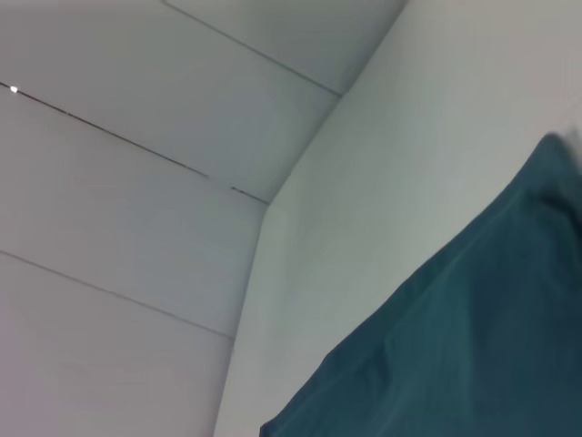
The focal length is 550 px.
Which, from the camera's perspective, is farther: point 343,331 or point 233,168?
point 233,168

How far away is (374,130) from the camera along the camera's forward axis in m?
0.855

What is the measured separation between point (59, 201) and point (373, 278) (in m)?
0.800

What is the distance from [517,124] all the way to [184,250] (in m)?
0.888

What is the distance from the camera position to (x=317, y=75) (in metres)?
1.122

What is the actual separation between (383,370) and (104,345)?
0.695 metres

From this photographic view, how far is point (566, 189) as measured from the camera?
1.228 ft

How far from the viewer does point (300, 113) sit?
47.17 inches

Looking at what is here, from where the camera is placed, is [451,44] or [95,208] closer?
[451,44]

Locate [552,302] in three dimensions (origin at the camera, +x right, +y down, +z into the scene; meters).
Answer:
(0.157, 0.050, 0.341)

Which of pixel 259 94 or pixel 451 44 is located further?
pixel 259 94

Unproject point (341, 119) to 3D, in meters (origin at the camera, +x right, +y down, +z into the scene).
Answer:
(0.088, -0.199, 1.084)

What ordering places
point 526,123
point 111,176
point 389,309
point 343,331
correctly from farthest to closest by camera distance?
1. point 111,176
2. point 343,331
3. point 389,309
4. point 526,123

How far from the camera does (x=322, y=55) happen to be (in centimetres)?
108.9

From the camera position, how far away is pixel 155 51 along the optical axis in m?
1.117

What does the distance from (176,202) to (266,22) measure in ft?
1.542

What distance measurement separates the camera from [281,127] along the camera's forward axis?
1.233 metres

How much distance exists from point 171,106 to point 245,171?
9.31 inches

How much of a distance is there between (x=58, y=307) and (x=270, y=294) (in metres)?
0.398

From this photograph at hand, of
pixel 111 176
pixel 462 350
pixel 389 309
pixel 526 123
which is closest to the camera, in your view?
pixel 462 350

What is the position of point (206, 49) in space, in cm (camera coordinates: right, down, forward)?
(-17.8, -34.1, 110.3)

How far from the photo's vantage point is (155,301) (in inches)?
44.76

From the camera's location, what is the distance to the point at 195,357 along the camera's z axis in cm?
110.8
